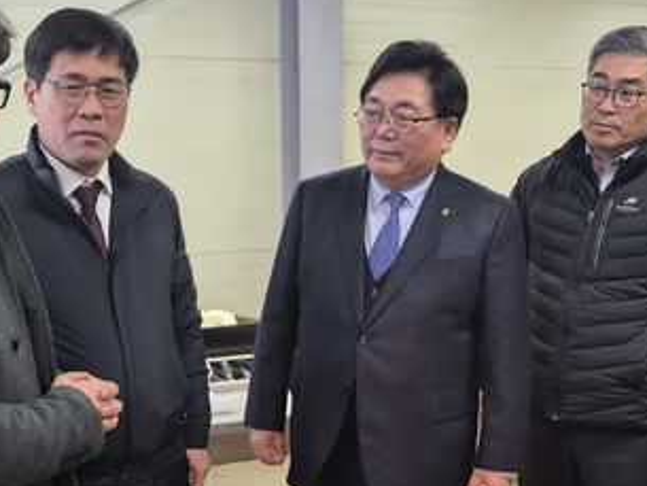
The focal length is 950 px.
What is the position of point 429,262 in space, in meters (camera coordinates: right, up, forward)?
(0.22, -0.04, 2.05)

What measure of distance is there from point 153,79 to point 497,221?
353cm

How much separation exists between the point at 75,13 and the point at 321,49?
3.81m

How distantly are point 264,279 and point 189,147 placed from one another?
0.88 meters

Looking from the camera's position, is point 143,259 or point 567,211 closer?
point 143,259

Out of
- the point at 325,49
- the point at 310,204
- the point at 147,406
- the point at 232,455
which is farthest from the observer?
the point at 325,49

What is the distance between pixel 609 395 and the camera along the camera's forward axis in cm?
221

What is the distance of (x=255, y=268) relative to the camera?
18.3 feet

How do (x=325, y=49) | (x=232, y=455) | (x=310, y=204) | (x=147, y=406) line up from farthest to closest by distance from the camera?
(x=325, y=49), (x=232, y=455), (x=310, y=204), (x=147, y=406)

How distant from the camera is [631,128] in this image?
2249 millimetres

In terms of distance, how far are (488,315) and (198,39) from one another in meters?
3.70

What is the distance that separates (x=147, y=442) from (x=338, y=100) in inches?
159

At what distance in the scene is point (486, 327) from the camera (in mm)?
2072

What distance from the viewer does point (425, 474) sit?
204cm

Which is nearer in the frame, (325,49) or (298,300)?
(298,300)

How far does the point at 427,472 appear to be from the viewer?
2035 mm

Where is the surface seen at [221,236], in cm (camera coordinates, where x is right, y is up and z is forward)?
(-59, 3, 548)

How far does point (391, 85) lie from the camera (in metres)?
2.09

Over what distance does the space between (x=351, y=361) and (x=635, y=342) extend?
674 mm

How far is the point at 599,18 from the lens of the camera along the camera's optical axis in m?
6.71

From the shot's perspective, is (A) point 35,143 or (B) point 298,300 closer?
(A) point 35,143

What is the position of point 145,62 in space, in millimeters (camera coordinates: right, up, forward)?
(-978, 970, 5285)

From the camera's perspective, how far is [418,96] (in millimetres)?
2073
